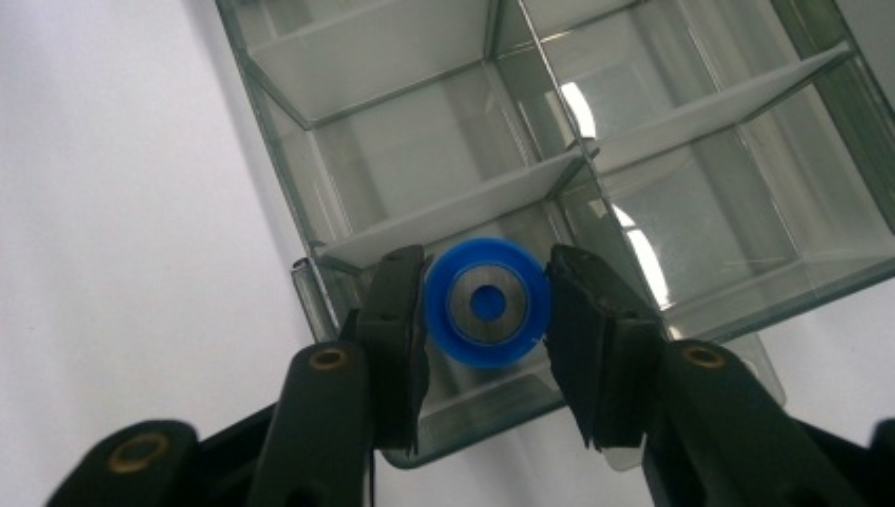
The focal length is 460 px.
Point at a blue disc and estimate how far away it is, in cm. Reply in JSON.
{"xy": [480, 252], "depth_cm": 9.1}
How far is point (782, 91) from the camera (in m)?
0.118
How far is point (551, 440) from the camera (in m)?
0.134
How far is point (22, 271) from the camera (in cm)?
14.4
